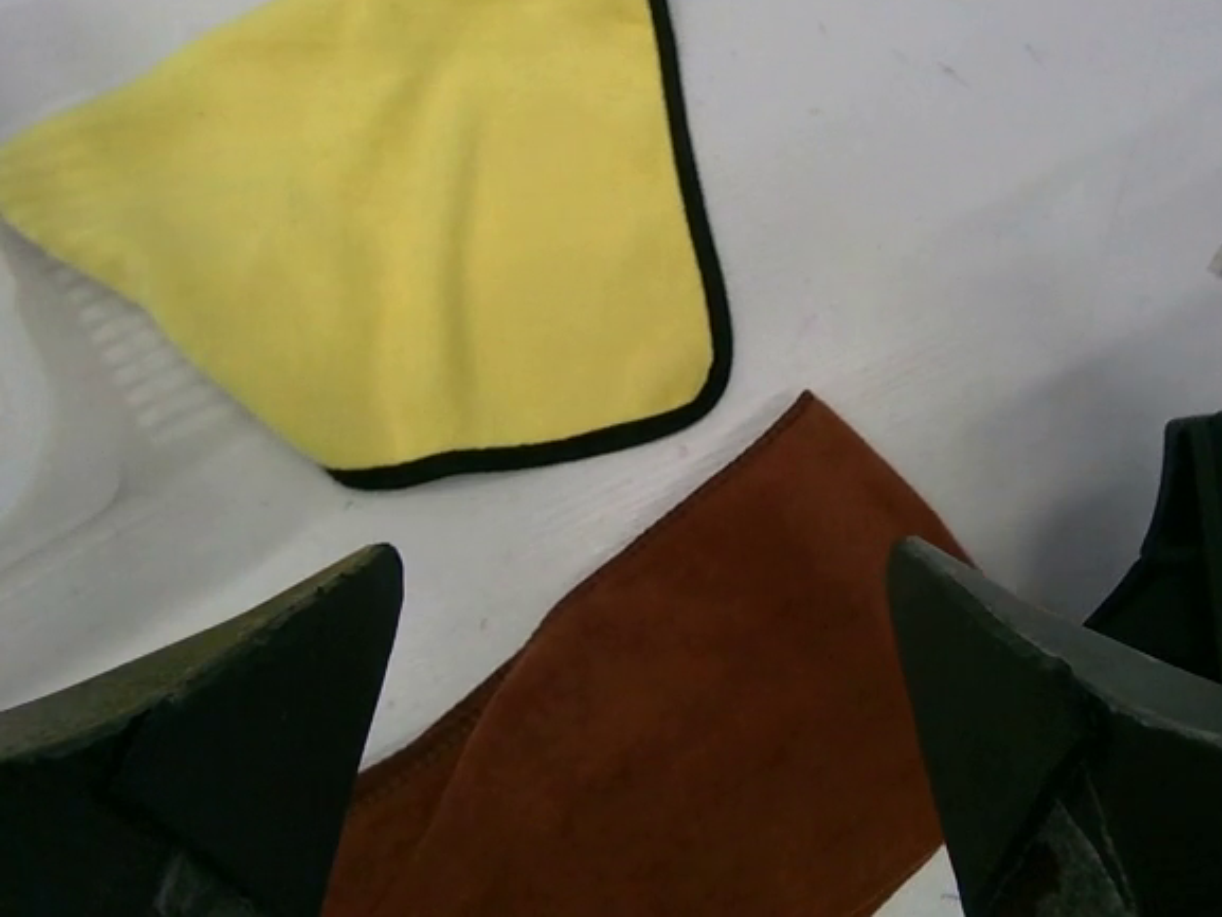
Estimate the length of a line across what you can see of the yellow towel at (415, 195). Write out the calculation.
Physical span ≈ 25.0 cm
Edges: (65, 259), (690, 146)
Apparent span = √((690 − 65)² + (259 − 146)²) = 635 px
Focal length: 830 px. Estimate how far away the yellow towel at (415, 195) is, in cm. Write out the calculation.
Depth = focal length × physical span ÷ apparent span = 830 × 25.0 ÷ 635 = 32.7 cm
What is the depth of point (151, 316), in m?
0.311
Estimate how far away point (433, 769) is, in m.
0.297
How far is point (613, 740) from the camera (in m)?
0.293
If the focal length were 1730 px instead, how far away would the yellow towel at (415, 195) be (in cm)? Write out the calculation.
Depth = focal length × physical span ÷ apparent span = 1730 × 25.0 ÷ 635 = 68.1 cm
